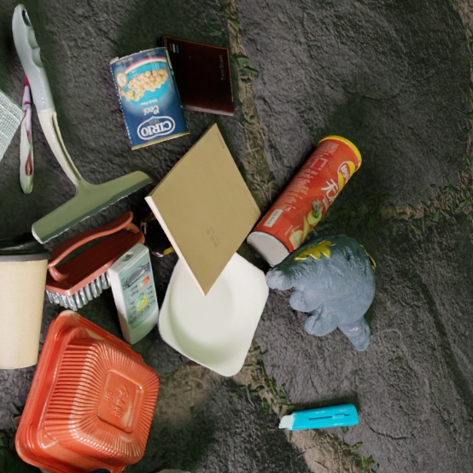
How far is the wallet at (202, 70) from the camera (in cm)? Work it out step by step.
Opposite edges: (197, 42), (197, 111)
Actual span across the view ≈ 9.3 cm
Apparent span = 111 − 42 = 69 px
Focal length ≈ 780 px
Depth = focal length × actual span ÷ apparent span = 780 × 9.3 ÷ 69 = 105.1 cm
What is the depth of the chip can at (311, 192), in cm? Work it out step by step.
Opposite edges: (350, 141), (263, 257)
Actual span across the view ≈ 21.1 cm
Apparent span = √((350 − 263)² + (257 − 141)²) = 145 px
Depth = focal length × actual span ÷ apparent span = 780 × 21.1 ÷ 145 = 113.5 cm
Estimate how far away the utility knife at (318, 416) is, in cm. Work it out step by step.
Opposite edges: (279, 422), (358, 414)
Actual span across the view ≈ 12.0 cm
Apparent span = √((358 − 279)² + (422 − 414)²) = 79 px
Depth = focal length × actual span ÷ apparent span = 780 × 12.0 ÷ 79 = 118.5 cm
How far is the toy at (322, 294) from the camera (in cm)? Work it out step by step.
Opposite edges: (355, 239), (355, 349)
Actual span across the view ≈ 15.6 cm
Apparent span = 349 − 239 = 110 px
Depth = focal length × actual span ÷ apparent span = 780 × 15.6 ÷ 110 = 110.6 cm
